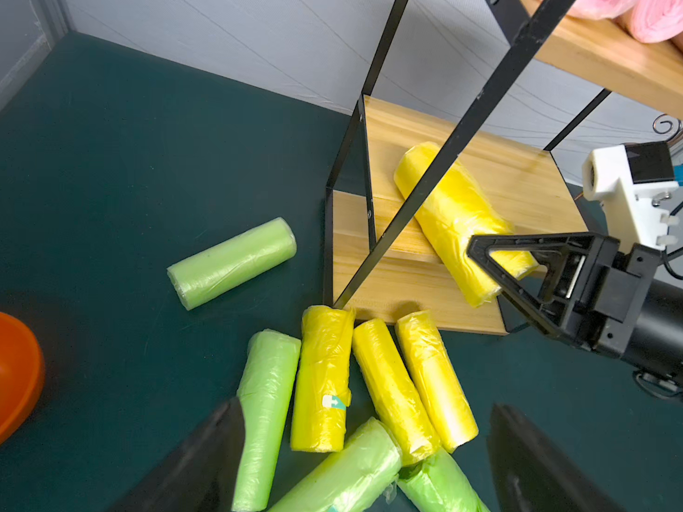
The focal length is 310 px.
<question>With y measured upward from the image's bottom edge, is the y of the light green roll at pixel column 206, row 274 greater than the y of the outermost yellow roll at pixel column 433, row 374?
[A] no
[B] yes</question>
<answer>B</answer>
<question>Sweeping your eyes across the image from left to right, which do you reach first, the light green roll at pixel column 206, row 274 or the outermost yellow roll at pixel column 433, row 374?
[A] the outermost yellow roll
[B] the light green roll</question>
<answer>B</answer>
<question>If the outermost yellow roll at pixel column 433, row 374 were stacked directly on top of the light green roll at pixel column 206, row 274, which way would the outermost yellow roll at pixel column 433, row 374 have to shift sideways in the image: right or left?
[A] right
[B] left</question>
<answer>B</answer>
